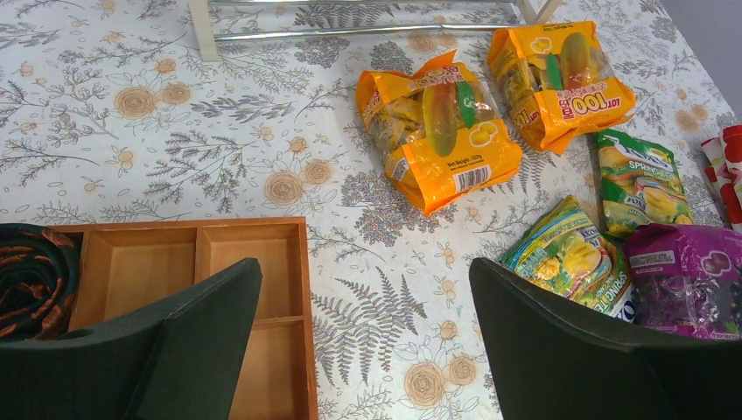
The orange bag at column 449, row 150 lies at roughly 38 cm from the camera.
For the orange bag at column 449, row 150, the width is 14 cm.
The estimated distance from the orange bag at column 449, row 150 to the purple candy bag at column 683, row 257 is 25 cm.
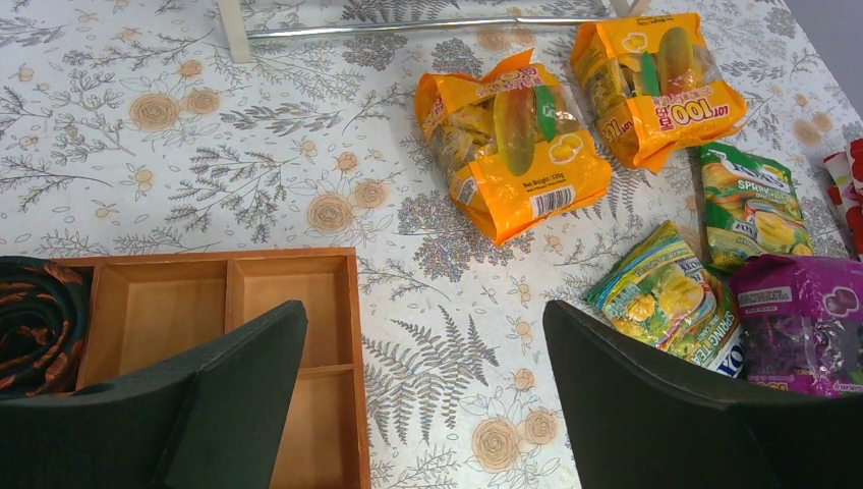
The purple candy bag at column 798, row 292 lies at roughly 36 cm from the camera.
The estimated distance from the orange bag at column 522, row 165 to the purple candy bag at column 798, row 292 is 26 cm.
